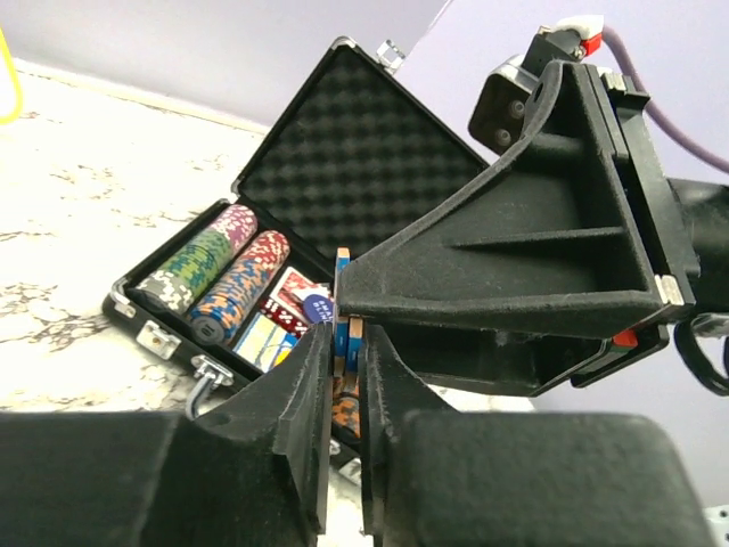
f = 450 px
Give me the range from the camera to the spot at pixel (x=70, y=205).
15.5 inches
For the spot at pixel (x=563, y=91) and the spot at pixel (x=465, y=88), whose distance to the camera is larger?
The spot at pixel (x=465, y=88)
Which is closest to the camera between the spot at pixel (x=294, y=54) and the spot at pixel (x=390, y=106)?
The spot at pixel (x=390, y=106)
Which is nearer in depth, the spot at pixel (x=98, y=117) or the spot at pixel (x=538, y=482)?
The spot at pixel (x=538, y=482)
